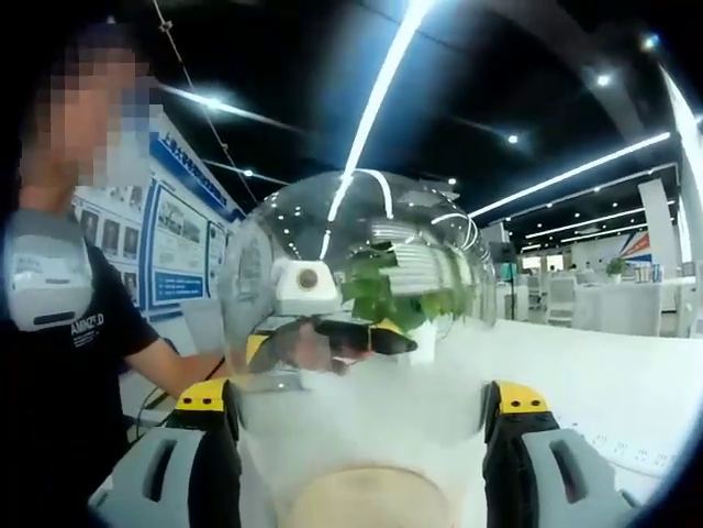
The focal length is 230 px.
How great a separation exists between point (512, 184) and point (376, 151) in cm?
246.7

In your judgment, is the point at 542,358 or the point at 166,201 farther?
the point at 166,201

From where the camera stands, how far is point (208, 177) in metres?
2.457

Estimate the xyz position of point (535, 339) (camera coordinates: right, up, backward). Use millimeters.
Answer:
(608, -240, -616)

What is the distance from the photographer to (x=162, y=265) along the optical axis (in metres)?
1.539

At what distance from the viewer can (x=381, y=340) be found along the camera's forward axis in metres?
0.072

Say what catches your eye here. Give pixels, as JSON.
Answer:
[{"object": "clear dome", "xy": [357, 297]}]

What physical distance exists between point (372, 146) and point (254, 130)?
160.5 centimetres

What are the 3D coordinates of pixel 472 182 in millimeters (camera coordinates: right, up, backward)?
(1910, 1502, -3438)

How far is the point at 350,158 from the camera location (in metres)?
2.839

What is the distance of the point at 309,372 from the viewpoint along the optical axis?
7.0 cm

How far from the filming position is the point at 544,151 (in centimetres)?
222.9

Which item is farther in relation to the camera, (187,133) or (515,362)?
(187,133)

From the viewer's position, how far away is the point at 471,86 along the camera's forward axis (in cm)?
163.2

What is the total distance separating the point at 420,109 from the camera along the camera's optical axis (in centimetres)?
212.6

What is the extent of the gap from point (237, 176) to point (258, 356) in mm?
4088

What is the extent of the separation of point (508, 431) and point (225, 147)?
3.563 m

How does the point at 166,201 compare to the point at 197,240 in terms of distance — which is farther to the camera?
the point at 197,240
